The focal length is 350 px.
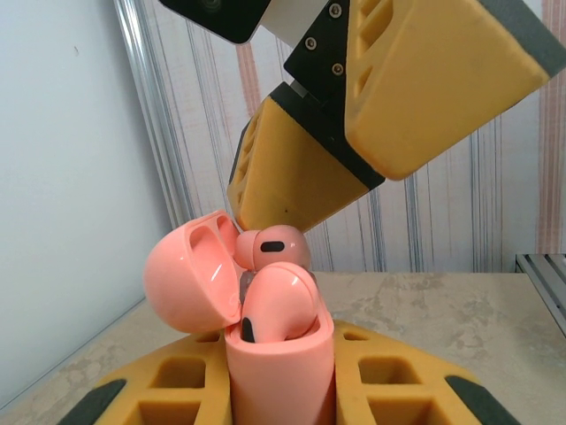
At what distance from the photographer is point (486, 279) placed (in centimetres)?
58.0

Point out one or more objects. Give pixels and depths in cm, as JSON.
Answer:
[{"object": "pink case", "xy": [281, 372], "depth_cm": 5.8}, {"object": "earbud", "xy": [270, 251], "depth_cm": 9.3}]

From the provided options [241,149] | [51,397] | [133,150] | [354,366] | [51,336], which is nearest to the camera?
[354,366]

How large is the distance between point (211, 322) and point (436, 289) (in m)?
0.60

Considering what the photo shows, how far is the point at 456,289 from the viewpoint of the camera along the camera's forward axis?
1.858 ft

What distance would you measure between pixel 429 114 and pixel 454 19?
0.057 feet

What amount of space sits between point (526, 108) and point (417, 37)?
64.9 cm

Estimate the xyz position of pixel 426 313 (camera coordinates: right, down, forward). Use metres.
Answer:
(0.224, 0.157, 0.521)

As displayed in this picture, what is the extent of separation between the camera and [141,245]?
84.4cm

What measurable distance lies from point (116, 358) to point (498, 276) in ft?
2.13

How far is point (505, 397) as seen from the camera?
0.36 m

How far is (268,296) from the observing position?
0.07 metres

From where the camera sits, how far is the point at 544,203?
60.0 centimetres

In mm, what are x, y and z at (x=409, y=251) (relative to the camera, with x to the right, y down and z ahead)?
(269, 86, 708)

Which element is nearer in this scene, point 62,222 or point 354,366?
point 354,366

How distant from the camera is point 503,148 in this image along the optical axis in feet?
1.96

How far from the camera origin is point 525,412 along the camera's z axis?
13.52 inches

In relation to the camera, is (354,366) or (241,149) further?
(241,149)
